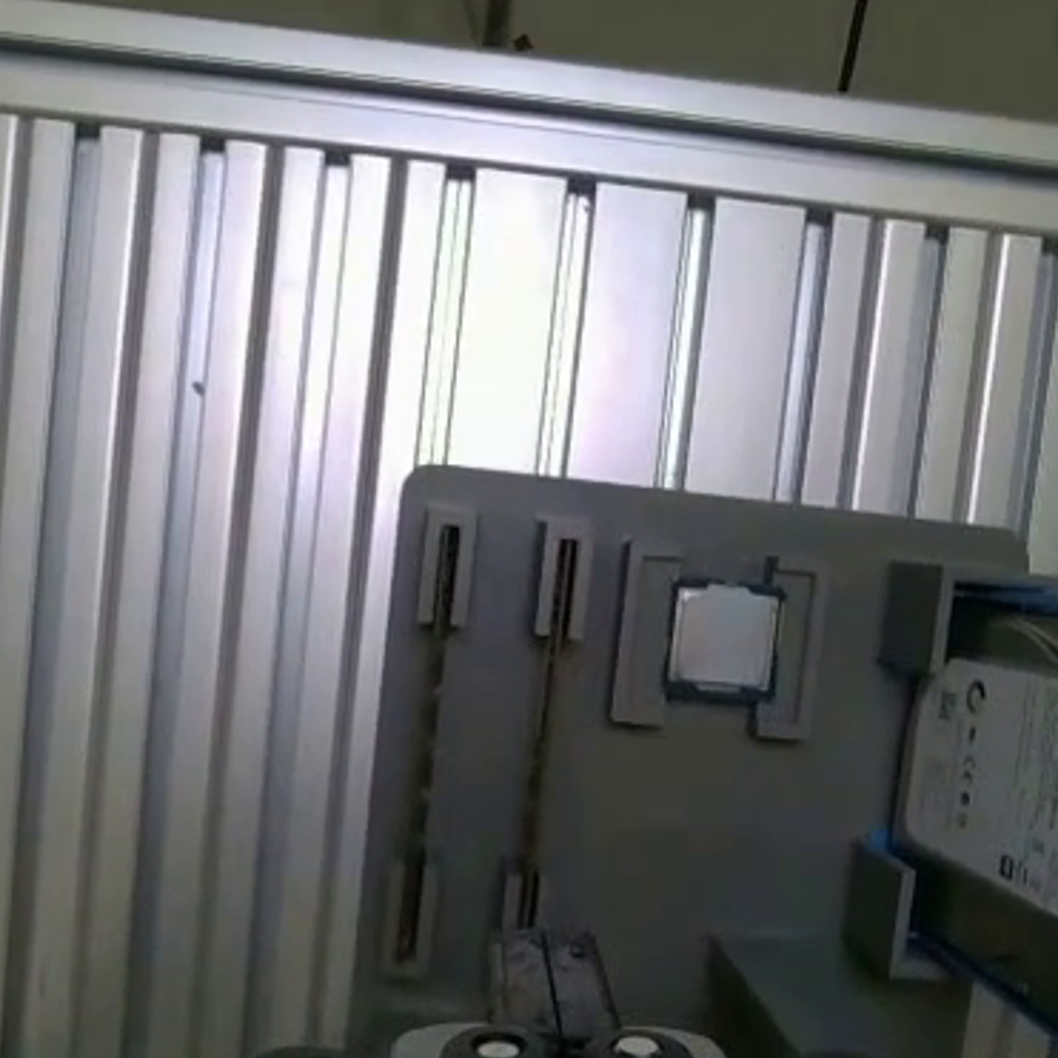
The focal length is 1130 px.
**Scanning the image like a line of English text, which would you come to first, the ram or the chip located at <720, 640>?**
the ram

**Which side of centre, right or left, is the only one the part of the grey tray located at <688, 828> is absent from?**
left

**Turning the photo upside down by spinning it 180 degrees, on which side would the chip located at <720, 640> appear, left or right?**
left

